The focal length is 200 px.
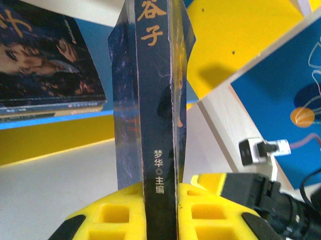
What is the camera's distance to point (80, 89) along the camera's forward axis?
244 millimetres

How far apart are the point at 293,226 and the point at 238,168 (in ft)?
1.643

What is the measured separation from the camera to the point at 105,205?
0.071 metres

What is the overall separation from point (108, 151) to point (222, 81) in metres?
0.296

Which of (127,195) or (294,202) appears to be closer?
(127,195)

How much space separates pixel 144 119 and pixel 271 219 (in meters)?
0.260

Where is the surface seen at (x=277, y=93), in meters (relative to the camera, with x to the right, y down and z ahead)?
(0.381, -0.087, 0.638)

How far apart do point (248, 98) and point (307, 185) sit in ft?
1.062

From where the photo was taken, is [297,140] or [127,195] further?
[297,140]

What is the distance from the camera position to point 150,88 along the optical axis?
7.0 centimetres

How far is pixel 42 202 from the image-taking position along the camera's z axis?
0.303 metres

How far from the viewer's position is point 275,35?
0.361m

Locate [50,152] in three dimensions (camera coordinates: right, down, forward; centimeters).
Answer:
(-19.1, 5.7, 33.9)

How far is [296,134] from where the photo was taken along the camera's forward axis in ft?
1.991

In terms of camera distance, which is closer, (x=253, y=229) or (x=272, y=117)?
(x=253, y=229)

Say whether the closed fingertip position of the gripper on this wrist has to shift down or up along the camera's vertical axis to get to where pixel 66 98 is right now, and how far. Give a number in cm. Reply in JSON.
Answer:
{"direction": "up", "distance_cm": 5.9}

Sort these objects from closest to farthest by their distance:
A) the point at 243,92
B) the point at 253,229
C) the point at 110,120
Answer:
the point at 253,229 < the point at 110,120 < the point at 243,92

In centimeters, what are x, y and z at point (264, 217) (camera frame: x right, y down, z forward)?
(12.8, 12.1, 24.0)

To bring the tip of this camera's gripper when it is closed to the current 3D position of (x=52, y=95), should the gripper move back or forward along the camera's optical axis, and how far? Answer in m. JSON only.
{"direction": "forward", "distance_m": 0.124}

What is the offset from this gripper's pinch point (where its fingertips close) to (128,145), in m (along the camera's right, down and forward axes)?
(-0.026, -0.016, 0.052)

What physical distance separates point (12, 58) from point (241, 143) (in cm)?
32.9

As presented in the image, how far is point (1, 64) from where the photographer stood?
0.642ft

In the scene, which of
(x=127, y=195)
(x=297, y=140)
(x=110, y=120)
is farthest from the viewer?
(x=297, y=140)

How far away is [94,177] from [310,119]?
0.619 metres

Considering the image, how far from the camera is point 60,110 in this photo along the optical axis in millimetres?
228

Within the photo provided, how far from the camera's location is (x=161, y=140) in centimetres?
7.0

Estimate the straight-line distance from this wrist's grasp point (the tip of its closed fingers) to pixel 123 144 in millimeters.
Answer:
67
